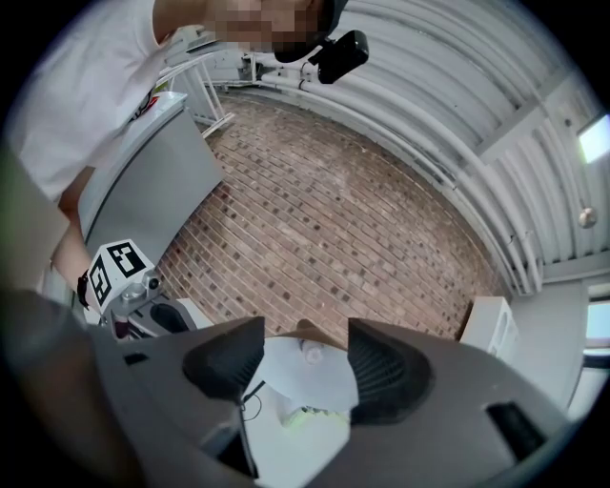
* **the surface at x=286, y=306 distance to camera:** 74.3 centimetres
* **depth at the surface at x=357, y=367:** 7.4 centimetres
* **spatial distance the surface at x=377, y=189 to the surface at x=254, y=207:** 84.9 centimetres
